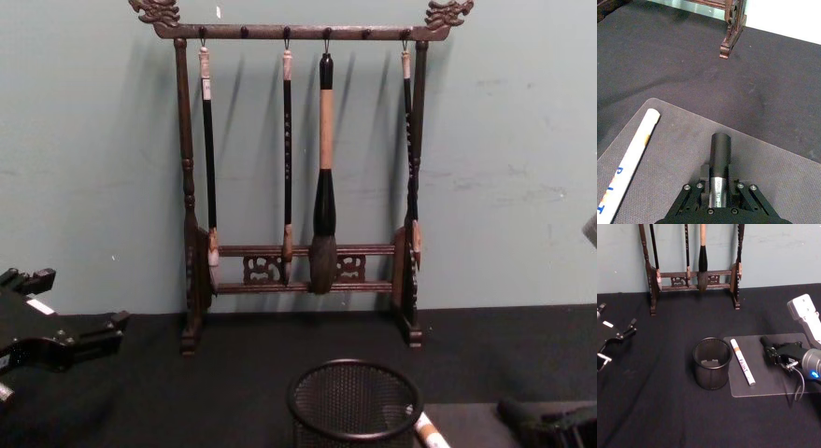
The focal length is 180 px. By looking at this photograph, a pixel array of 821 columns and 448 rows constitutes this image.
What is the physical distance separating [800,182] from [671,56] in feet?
0.79

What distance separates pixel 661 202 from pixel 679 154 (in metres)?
0.05

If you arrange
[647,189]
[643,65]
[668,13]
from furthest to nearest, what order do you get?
1. [668,13]
2. [643,65]
3. [647,189]

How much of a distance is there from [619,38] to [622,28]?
30 millimetres

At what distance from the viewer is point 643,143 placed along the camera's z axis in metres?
0.20

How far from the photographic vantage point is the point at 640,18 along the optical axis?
342 millimetres

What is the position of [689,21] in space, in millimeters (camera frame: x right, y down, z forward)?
(-35, -168, 339)

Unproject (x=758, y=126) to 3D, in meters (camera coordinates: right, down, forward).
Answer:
(0.059, 0.017, 0.216)

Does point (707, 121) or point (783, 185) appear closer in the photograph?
point (783, 185)

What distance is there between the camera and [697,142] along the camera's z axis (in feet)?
0.67

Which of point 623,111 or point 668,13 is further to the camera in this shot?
point 668,13

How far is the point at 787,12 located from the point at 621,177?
0.32 metres

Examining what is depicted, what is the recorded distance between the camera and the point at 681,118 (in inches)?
8.70

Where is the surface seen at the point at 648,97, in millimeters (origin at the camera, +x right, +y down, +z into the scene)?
(-79, -18, 238)

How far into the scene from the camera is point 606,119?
22.0cm

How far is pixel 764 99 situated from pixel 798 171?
0.313ft

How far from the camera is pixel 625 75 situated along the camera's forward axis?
0.26m

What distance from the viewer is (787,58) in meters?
0.28

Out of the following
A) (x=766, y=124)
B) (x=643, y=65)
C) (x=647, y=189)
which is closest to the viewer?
(x=647, y=189)

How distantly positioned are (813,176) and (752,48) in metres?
0.21

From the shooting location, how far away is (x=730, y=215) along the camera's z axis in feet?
0.33

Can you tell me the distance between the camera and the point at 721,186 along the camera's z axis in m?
0.15
